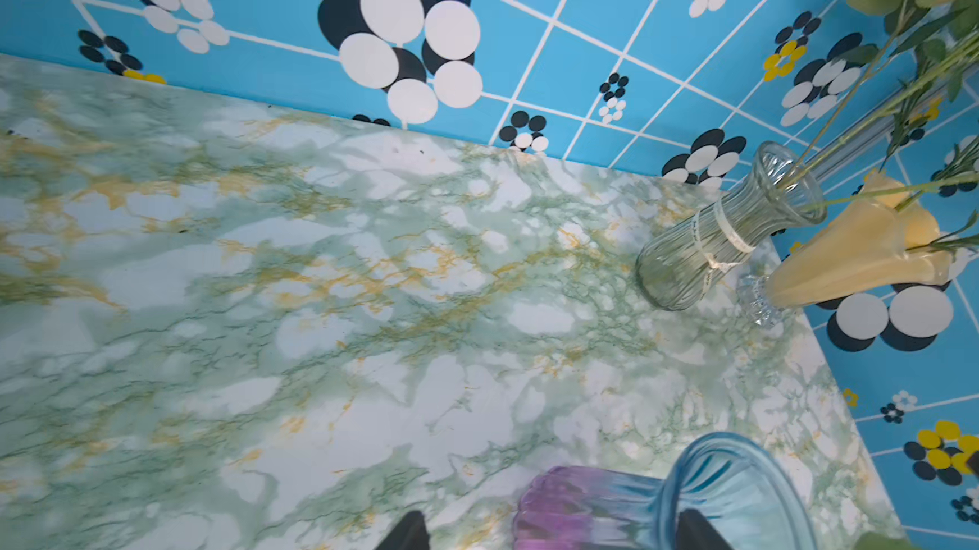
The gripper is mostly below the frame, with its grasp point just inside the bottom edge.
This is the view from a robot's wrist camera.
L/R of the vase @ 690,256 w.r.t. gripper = right
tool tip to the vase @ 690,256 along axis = 38.6 centimetres
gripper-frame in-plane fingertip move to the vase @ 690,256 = right 18.0 centimetres, down 6.0 centimetres
